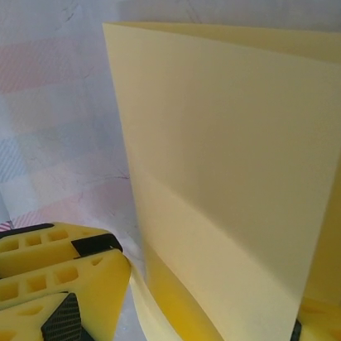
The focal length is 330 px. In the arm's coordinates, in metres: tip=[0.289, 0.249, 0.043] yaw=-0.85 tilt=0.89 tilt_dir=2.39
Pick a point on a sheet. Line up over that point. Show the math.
Sheet: pixel (235, 169)
Spot straight below the gripper: (239, 261)
Error right in the picture ≈ -0.007 m
Error up in the picture ≈ 0.031 m
Picture right, in the arm's axes = (cos(yaw), sin(yaw)) = (cos(-0.85), sin(-0.85)) = (0.660, -0.751)
Picture up, in the arm's axes = (-sin(yaw), cos(yaw)) = (0.751, 0.660)
Move = error right × picture right + error up × picture up = -0.007 × (0.660, -0.751) + 0.031 × (0.751, 0.660) = (0.019, 0.026) m
Target = tip + move = (0.289, 0.249) + (0.019, 0.026) = (0.308, 0.275) m
Length of the move = √(0.019² + 0.026²) = 0.032 m
Lined up before the move (within 0.02 m)? 0.032 ≥ 0.02, so no
